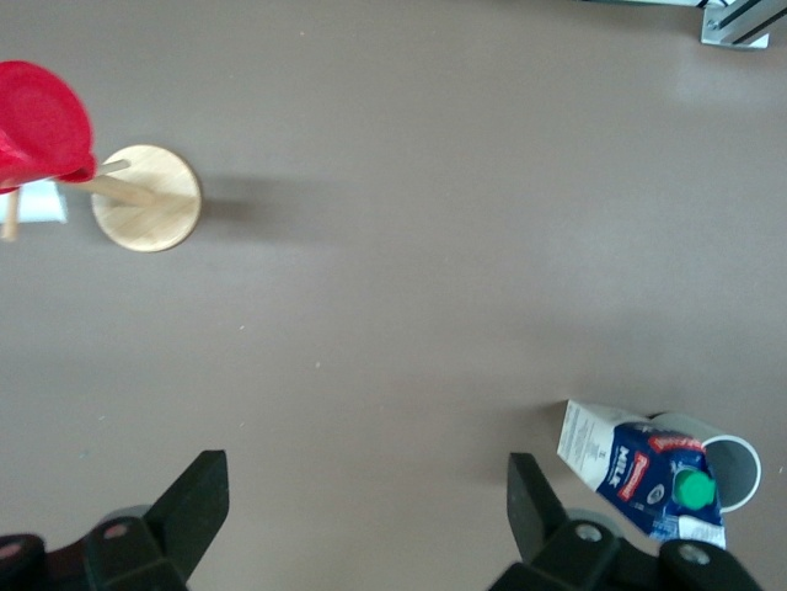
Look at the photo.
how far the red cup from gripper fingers around 0.295 m
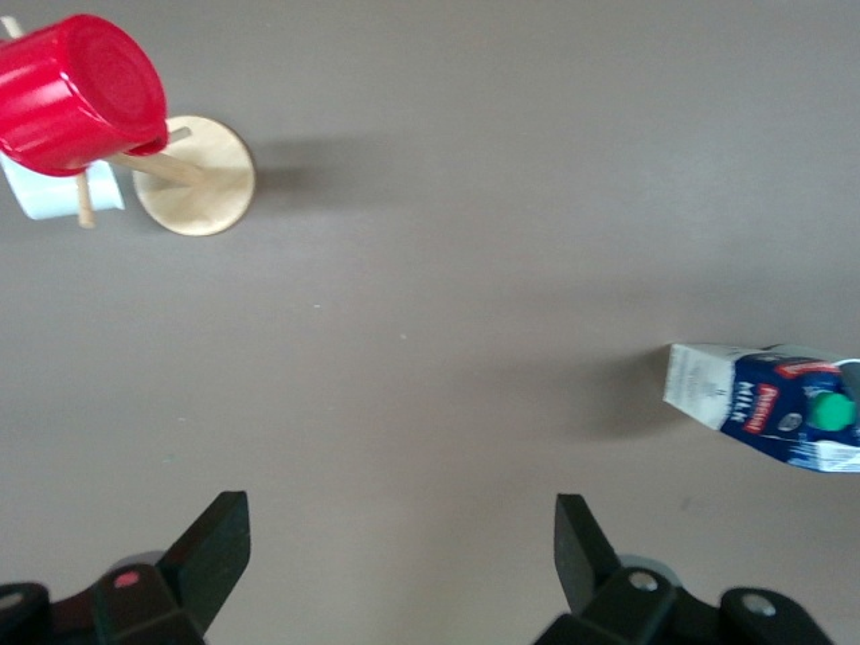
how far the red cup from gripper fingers around 0.268 m
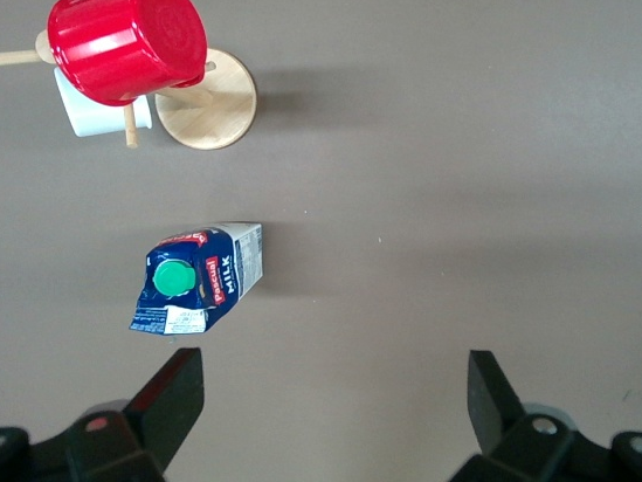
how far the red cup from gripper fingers around 0.234 m
